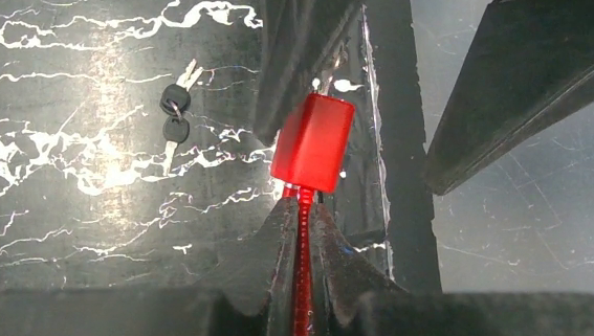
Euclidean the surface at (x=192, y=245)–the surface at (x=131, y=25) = 0.210 meters
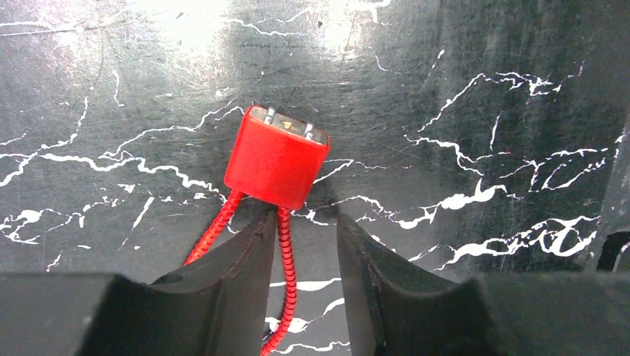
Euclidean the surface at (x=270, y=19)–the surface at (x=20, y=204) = 0.126 meters
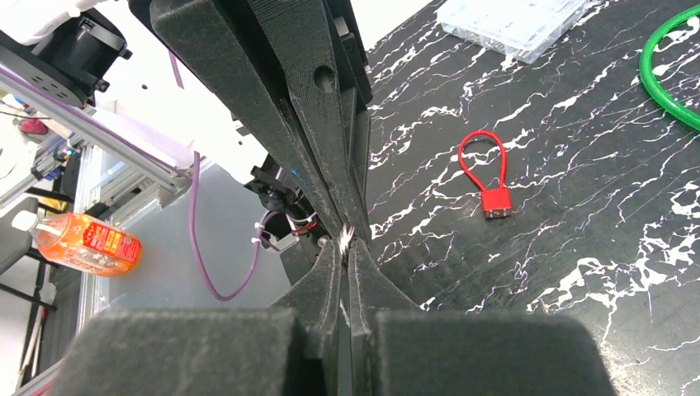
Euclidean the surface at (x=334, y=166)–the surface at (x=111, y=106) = 0.363 meters
